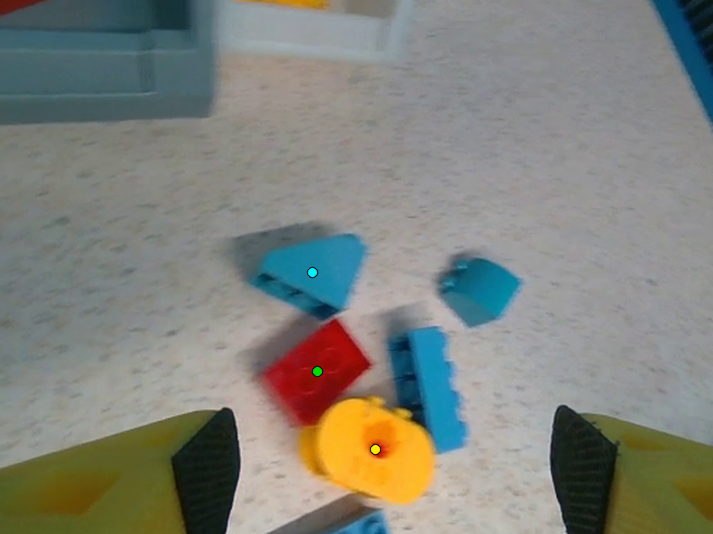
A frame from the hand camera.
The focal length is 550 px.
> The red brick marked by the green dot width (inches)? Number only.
1.3
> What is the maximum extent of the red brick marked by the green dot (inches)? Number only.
1.9
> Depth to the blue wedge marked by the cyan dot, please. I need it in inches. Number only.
10.7
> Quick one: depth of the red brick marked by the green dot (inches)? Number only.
10.5
